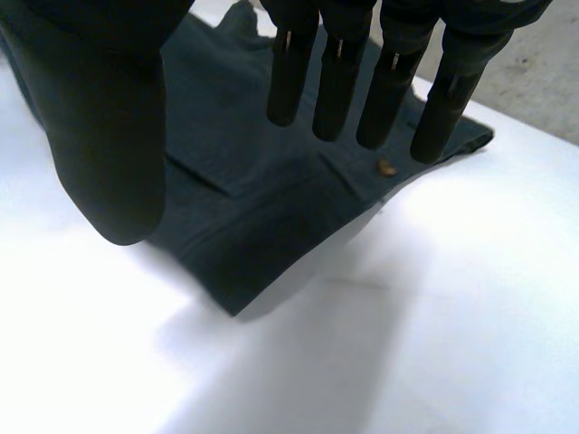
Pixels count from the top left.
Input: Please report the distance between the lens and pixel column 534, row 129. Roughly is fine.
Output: 53 centimetres.
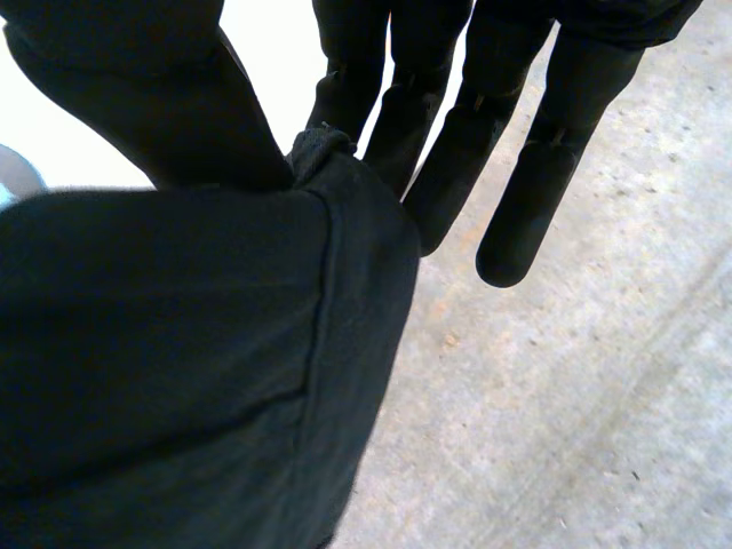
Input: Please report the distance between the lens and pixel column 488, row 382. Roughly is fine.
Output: 72 centimetres.
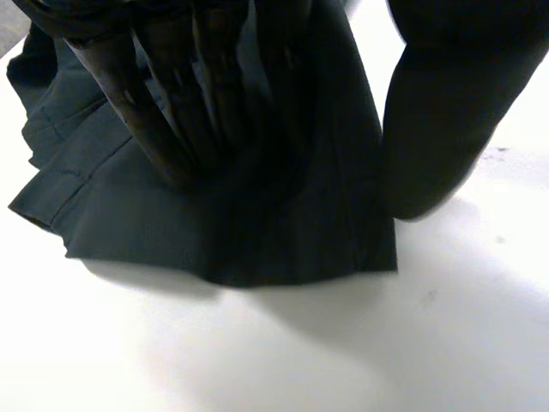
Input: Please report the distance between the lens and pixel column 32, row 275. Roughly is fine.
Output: 33 centimetres.
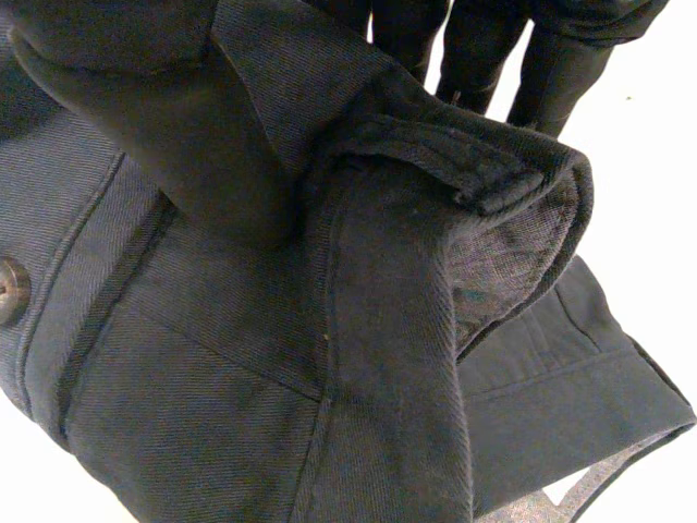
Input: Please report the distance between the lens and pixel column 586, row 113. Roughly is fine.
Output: 55 centimetres.
